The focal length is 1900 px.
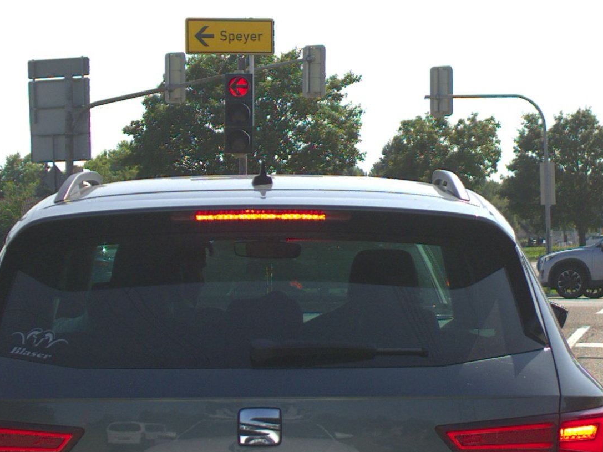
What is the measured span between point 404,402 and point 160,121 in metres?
66.1

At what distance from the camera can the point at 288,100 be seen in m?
67.7

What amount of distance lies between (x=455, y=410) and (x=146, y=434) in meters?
0.65

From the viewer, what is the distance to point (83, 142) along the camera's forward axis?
171 feet

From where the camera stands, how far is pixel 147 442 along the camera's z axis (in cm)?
398

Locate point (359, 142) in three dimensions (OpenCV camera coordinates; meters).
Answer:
(2.07, -2.97, 67.91)

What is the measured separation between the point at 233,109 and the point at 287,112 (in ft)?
6.57

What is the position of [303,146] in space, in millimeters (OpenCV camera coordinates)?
(64, -2918, 70092)

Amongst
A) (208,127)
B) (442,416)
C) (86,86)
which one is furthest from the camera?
(208,127)

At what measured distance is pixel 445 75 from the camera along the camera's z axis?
5150 cm

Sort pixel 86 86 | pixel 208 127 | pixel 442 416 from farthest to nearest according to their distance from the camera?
pixel 208 127 > pixel 86 86 > pixel 442 416

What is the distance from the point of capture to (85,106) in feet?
171

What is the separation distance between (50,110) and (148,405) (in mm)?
49632

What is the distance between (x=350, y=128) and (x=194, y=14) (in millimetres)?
41605

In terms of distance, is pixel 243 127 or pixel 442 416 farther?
pixel 243 127

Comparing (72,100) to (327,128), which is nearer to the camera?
(72,100)

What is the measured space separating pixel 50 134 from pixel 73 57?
7.32ft

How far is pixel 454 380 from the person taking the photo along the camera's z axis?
4.00 m

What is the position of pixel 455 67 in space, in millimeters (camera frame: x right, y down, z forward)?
(4164, -4238, 51324)

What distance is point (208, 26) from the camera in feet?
86.6

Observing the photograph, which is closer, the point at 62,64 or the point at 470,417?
the point at 470,417

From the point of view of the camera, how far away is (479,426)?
3.98 meters

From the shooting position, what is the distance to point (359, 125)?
69772 mm
